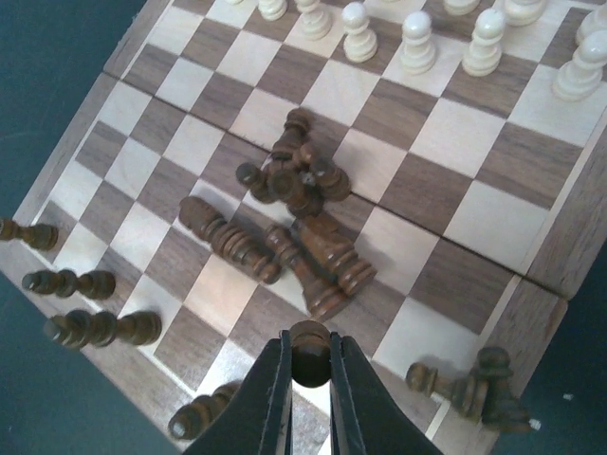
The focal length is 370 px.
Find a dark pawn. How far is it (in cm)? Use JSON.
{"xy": [96, 284], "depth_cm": 19.4}
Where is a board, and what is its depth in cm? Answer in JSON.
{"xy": [460, 163], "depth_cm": 16.0}
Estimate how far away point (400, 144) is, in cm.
17.0
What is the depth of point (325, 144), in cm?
18.2
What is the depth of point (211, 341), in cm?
17.8
